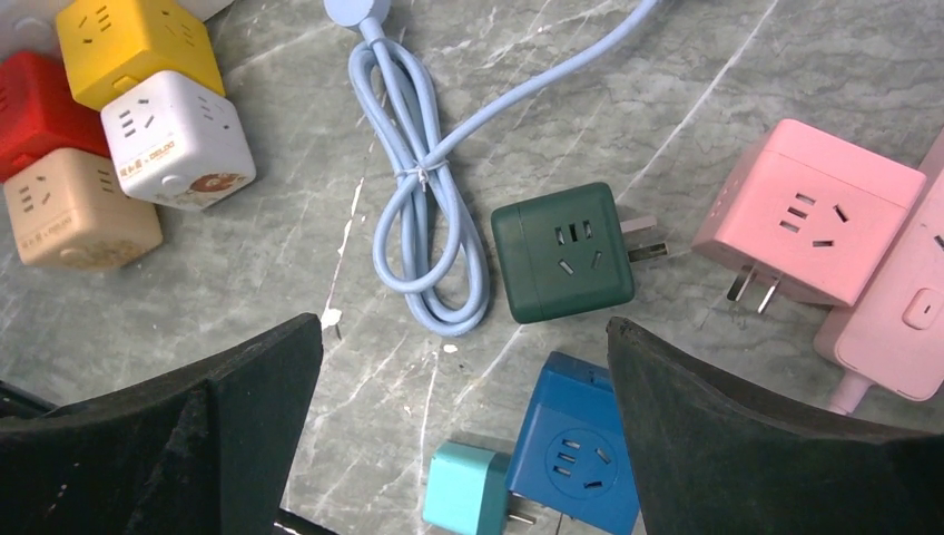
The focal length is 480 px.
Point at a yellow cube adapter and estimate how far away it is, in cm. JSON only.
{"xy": [129, 39], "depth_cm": 26.5}
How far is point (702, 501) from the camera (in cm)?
8.4
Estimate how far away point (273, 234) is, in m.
0.317
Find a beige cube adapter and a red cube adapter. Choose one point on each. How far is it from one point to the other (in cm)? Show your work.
Beige cube adapter: at (87, 229), depth ≈ 27.7 cm
Red cube adapter: at (47, 123), depth ≈ 27.8 cm
Gap in the image plane ≈ 6.6 cm
Depth gap = 27.8 - 27.7 = 0.1 cm
Straight-line distance = sqrt(gap in the image plane^2 + depth gap^2) = sqrt(6.6^2 + 0.1^2) = 6.6 cm
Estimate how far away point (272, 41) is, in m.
0.322
